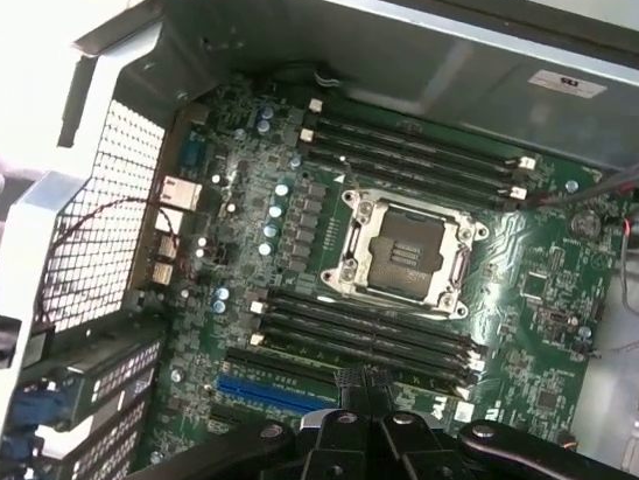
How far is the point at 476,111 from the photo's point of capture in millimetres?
271

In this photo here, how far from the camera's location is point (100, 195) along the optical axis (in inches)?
8.78

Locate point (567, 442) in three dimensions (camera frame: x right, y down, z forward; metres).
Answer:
(0.171, 0.139, 0.308)

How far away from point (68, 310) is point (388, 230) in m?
0.192

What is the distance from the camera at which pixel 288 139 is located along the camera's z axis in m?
0.308

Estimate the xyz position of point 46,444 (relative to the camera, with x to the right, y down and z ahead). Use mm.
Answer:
(-123, 92, 212)

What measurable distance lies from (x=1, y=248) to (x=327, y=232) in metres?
0.188

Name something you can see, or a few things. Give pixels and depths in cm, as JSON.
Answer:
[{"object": "empty processor socket", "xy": [401, 249], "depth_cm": 30.9}]

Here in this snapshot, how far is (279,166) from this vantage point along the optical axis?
313 mm

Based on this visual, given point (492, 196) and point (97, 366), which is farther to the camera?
point (492, 196)

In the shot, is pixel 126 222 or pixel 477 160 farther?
pixel 477 160

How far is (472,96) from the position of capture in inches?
9.77

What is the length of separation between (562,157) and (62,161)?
0.298 m

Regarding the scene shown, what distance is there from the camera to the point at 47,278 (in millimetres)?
197

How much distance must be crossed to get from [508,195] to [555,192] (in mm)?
40

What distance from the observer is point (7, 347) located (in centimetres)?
16.9

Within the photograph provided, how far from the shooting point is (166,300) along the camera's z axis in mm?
318
